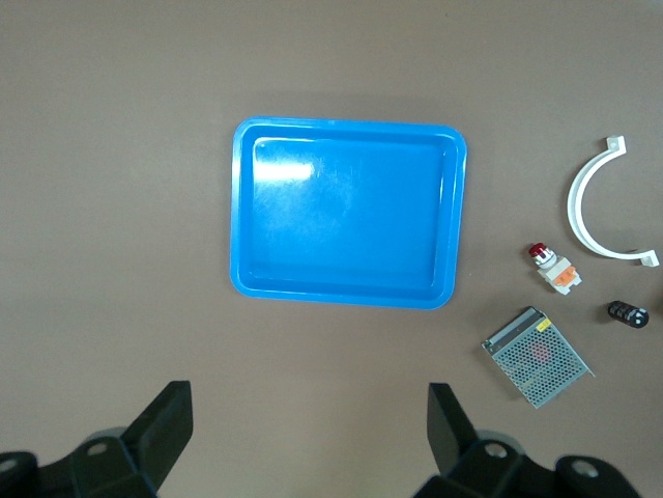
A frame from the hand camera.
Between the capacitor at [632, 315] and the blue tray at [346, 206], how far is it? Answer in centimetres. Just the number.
43.7
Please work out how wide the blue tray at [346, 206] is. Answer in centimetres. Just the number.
33.1
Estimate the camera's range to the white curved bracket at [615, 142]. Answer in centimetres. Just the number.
55.9
